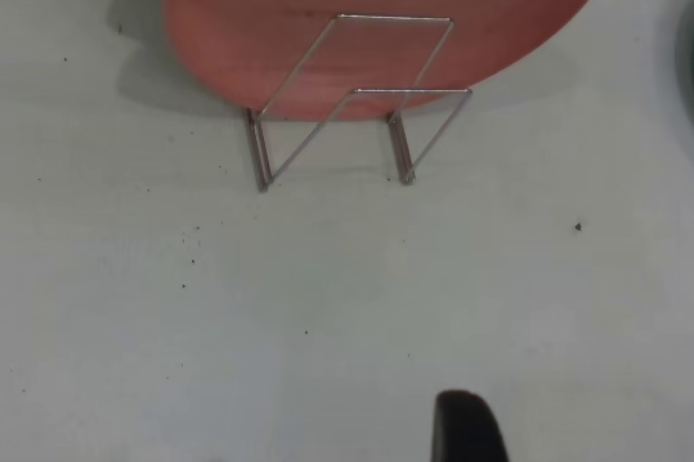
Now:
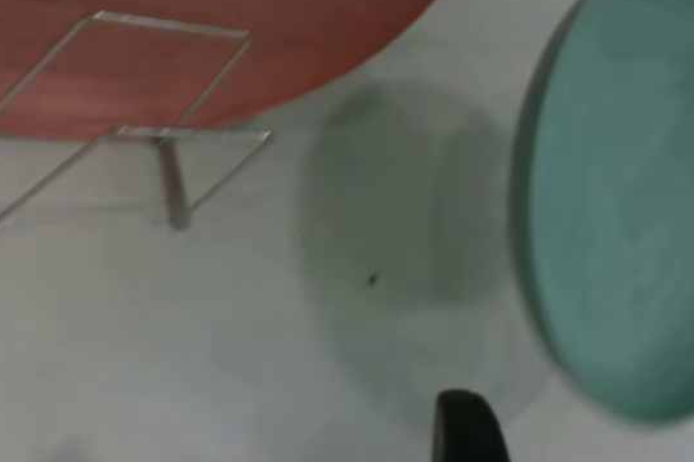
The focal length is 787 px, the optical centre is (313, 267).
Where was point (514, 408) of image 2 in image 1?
[650, 404]
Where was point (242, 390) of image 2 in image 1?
[420, 384]
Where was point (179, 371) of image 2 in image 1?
[372, 368]
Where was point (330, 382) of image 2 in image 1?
[488, 380]
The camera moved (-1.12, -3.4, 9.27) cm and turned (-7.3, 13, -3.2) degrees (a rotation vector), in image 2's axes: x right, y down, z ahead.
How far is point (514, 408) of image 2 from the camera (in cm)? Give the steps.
In image 1: (650, 404)
Lens distortion: small
Without the rotation = (650, 404) rotated by (7.3, -13, 3.2) degrees = (446, 309)
Disparity in y = 309 - 408 = -99 px
Pixels from centre = 309 - 267 = 42 px
Depth = (focal length * move down - pixels from centre * move ahead) / disparity = (787 * (-3.4) - 42 * 9.27) / (-99) = (-2675.8 - 389.34) / (-99) = -3065.14 / (-99) = 31.0 cm
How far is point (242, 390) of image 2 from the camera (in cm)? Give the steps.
In image 1: (420, 384)
Lens distortion: small
Without the rotation = (420, 384) rotated by (7.3, -13, 3.2) degrees = (236, 283)
Disparity in y = 283 - 390 = -107 px
Pixels from centre = 283 - 267 = 16 px
Depth = (focal length * move down - pixels from centre * move ahead) / disparity = (787 * (-3.4) - 16 * 9.27) / (-107) = (-2675.8 - 148.32) / (-107) = -2824.12 / (-107) = 26.4 cm
